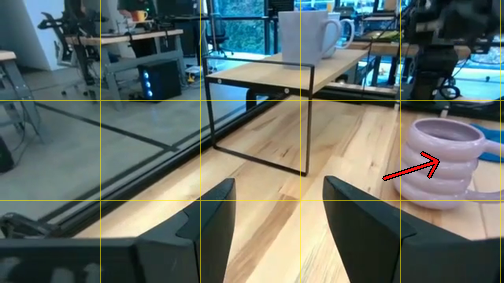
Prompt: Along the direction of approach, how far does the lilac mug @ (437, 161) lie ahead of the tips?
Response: Roughly 19.0 cm.

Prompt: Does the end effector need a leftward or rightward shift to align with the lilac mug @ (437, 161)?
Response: It's right for the lilac mug @ (437, 161).

